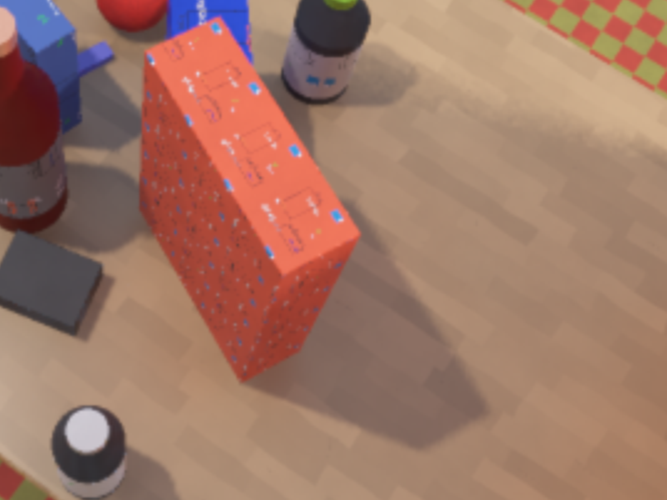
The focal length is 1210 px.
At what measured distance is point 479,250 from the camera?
1.11 metres

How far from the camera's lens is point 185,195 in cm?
89.1

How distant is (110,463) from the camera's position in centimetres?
88.5

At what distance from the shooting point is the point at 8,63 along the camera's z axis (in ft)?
2.65

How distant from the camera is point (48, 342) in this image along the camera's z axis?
3.343 ft

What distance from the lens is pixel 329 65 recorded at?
106.3 centimetres

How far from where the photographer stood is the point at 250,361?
96.7 centimetres
